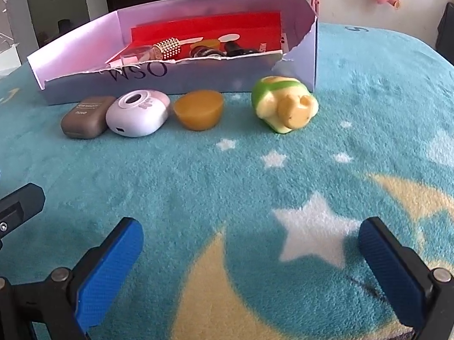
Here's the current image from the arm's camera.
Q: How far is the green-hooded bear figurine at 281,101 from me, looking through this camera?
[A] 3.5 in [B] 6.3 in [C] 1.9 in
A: B
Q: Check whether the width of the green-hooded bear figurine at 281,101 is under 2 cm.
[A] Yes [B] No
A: B
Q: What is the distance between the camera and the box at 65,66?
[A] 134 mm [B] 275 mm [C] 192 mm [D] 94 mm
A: B
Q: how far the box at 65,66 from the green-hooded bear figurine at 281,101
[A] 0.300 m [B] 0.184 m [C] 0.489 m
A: A
